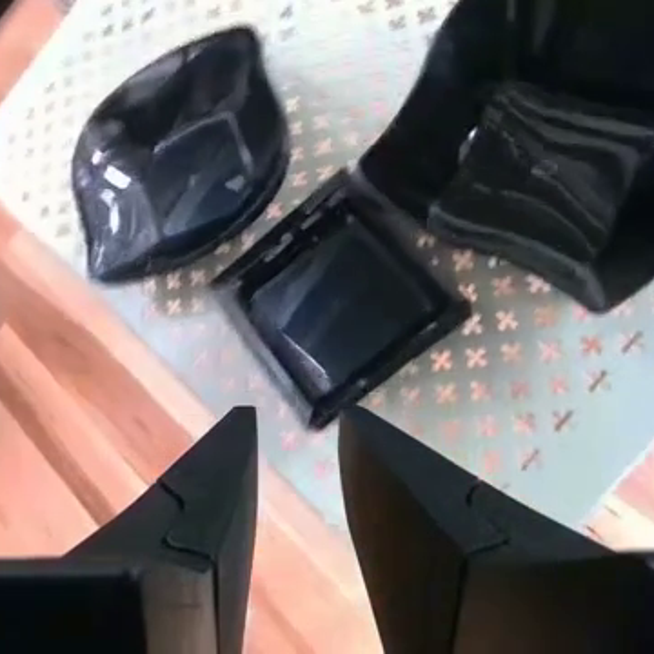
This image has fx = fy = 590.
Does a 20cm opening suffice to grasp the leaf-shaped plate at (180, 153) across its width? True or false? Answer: true
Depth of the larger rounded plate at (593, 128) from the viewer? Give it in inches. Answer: 7.4in
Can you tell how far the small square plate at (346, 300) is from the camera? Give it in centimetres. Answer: 20.1cm
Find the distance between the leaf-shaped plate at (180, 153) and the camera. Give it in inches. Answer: 8.9in
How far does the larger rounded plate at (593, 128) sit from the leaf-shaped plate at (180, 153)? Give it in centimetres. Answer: 14.2cm
